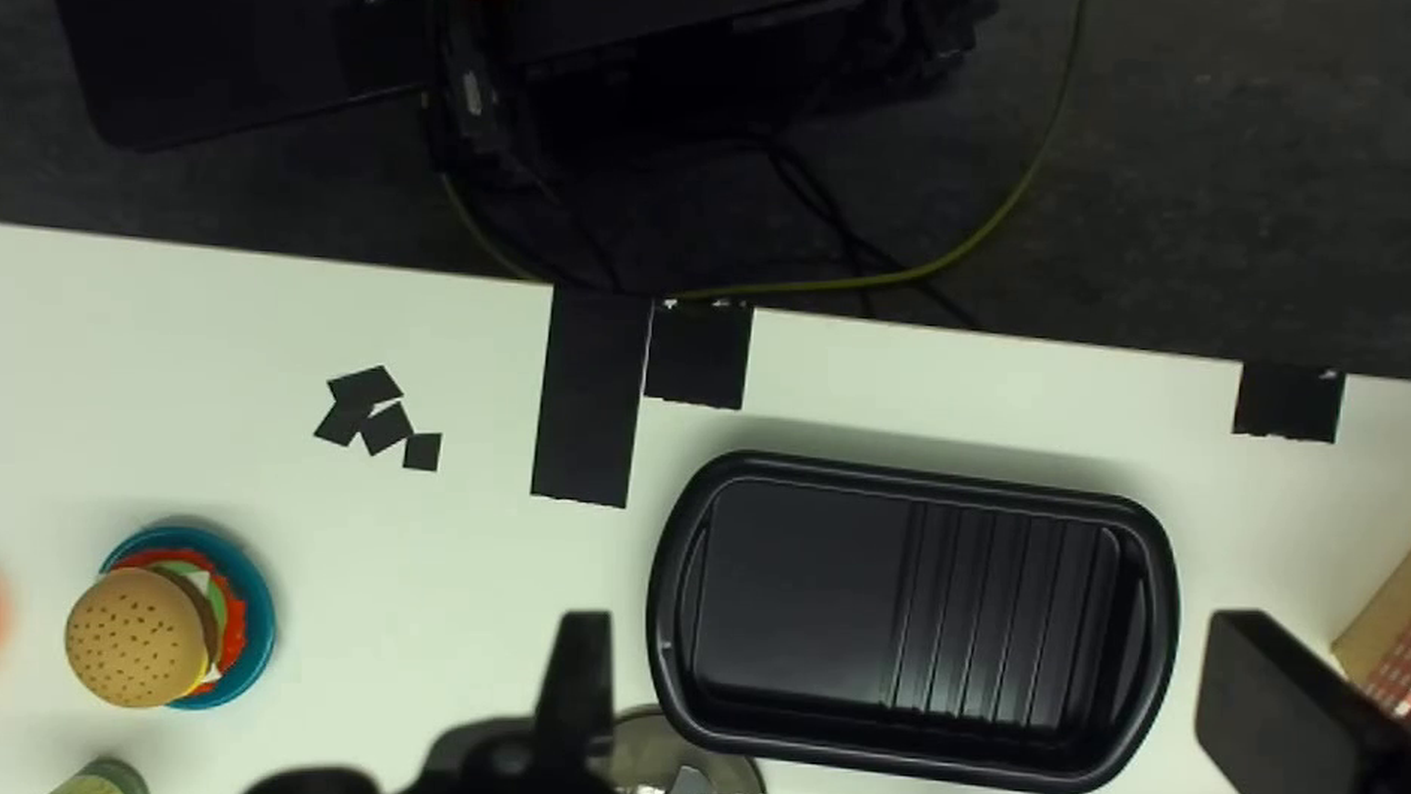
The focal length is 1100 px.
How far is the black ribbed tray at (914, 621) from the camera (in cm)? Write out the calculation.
Physical size: about 25.5 cm
Edges: (650, 591), (1172, 656)
Apparent size = sqrt((1172 - 650)^2 + (656 - 591)^2) = 526 px
Distance from the camera = focal length * physical size / apparent size = 1100 * 25.5 / 526 = 53.3 cm
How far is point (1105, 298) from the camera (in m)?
1.312
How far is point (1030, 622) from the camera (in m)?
0.554
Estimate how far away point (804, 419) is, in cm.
54.5
